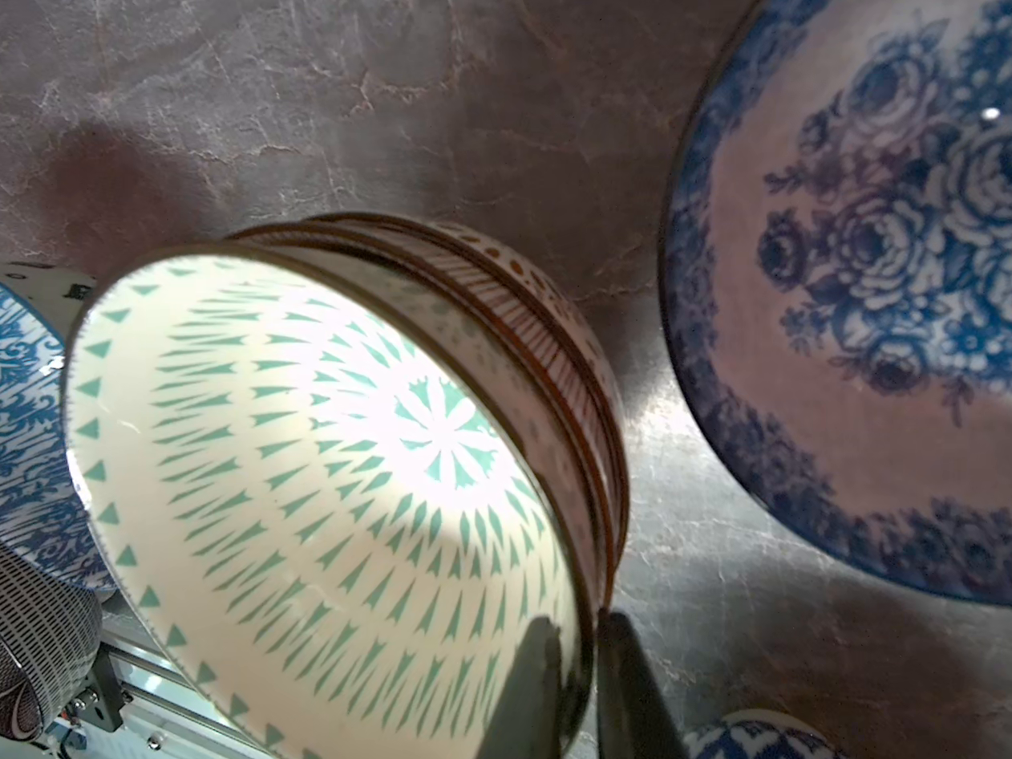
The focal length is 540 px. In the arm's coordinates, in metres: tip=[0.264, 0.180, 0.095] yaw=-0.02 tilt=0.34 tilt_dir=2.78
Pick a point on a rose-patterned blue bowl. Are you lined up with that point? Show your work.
Rose-patterned blue bowl: at (1005, 235)
Where the gripper would land: (662, 417)
Gap right in the image ~ 0.076 m
Gap up in the image ~ 0.061 m
Image right, in the arm's axes = (cos(yaw), sin(yaw)) = (cos(-0.02), sin(-0.02)) = (1.000, -0.020)
Image up, in the arm's axes = (-sin(yaw), cos(yaw)) = (0.020, 1.000)
Move = gap right * image right + gap up * image up = 0.076 * (1.000, -0.020) + 0.061 * (0.020, 1.000) = (0.077, 0.059) m
Target = tip + move = (0.264, 0.180) + (0.077, 0.059) = (0.341, 0.239) m
Distance to move = sqrt(0.077**2 + 0.059**2) = 0.097 m
Lined up (within 0.02 m)? 0.097 >= 0.02, so no
